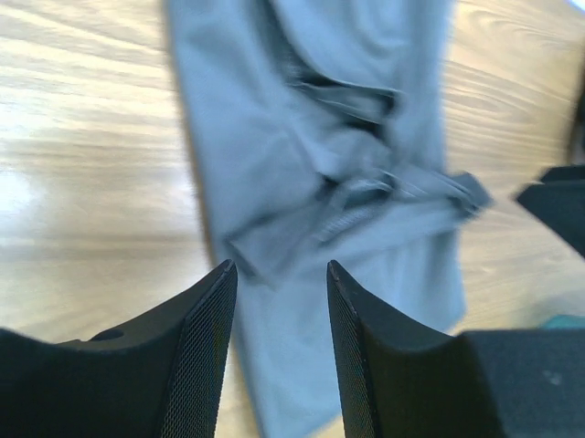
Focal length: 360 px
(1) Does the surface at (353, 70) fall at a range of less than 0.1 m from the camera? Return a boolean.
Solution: False
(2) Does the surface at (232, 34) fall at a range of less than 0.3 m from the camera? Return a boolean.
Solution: True
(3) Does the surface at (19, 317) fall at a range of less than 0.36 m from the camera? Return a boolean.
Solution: True
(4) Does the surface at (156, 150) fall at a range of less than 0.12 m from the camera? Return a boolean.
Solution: False
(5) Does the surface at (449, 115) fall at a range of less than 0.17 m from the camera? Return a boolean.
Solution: False
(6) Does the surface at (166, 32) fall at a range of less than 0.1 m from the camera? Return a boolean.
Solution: False
